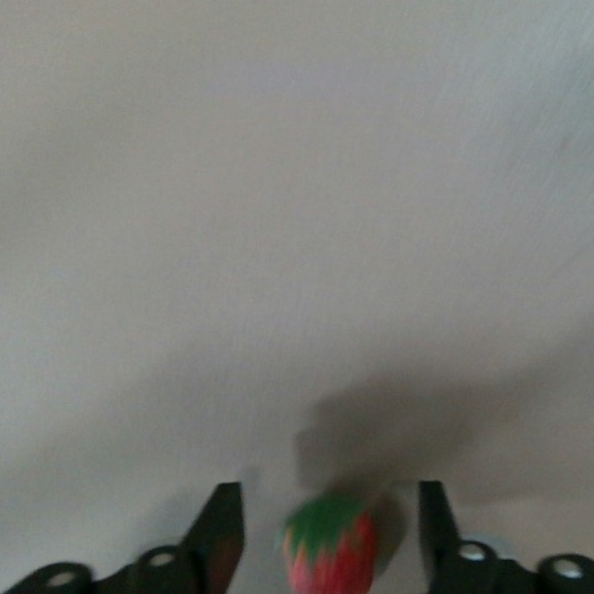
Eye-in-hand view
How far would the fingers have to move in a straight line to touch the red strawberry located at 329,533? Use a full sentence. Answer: The gap between the jaw tips and the red strawberry located at 329,533 is about 1.3cm.
